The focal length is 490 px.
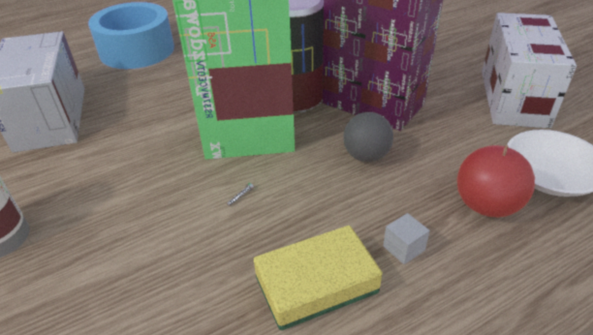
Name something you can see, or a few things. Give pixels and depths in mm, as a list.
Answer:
- sponge (316, 276): 364 mm
- box (526, 70): 500 mm

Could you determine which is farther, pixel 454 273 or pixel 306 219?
pixel 306 219

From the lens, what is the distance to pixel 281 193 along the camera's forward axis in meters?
0.47

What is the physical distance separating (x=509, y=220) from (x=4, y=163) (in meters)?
0.51

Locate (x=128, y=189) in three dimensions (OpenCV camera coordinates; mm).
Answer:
(-165, 22, 483)

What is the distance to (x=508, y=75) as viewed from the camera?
507 mm

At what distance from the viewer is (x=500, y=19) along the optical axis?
57.0cm

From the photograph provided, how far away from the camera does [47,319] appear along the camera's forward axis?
1.224 feet

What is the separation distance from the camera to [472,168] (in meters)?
0.42

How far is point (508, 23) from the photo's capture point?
562 millimetres

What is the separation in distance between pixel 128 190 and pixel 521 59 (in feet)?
1.37

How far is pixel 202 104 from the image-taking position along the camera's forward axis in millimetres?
471

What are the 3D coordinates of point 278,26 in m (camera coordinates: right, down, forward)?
(-0.015, -0.121, 0.428)

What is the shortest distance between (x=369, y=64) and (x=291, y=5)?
100mm

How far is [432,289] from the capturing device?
0.38m

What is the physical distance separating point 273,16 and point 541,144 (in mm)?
301
